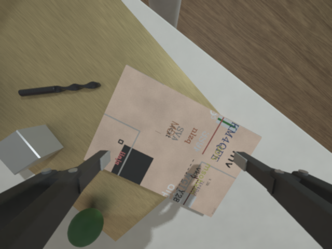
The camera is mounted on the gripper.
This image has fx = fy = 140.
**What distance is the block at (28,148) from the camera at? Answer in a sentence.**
The block at (28,148) is at a depth of 5.5 in.

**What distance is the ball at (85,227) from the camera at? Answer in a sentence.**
The ball at (85,227) is at a depth of 6.2 in.

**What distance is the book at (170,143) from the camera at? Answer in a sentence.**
The book at (170,143) is at a depth of 6.5 in.

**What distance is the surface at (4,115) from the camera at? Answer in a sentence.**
The surface at (4,115) is at a depth of 6.7 in.

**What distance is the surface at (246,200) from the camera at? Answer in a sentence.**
The surface at (246,200) is at a depth of 7.7 in.

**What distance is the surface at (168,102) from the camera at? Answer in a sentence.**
The surface at (168,102) is at a depth of 6.2 in.

